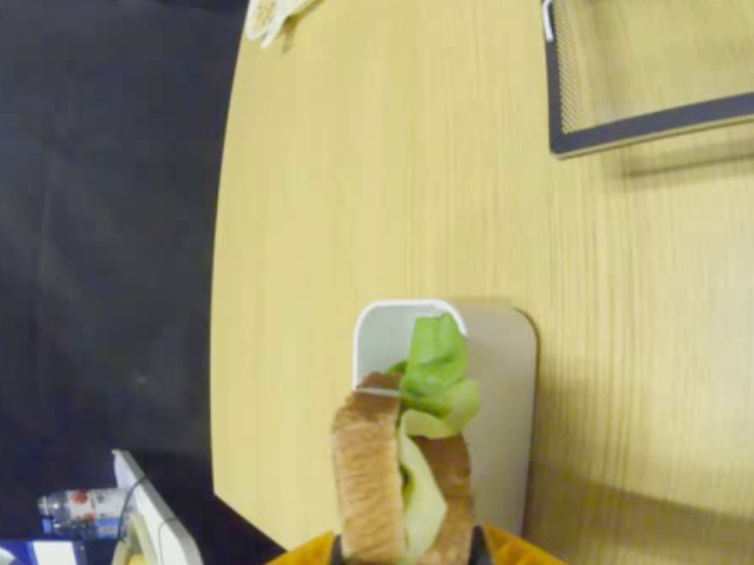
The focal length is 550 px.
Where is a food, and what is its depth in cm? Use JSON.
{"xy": [408, 529], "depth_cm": 12.2}
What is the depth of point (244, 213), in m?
0.45
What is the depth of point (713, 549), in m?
0.15
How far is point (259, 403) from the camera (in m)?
0.41
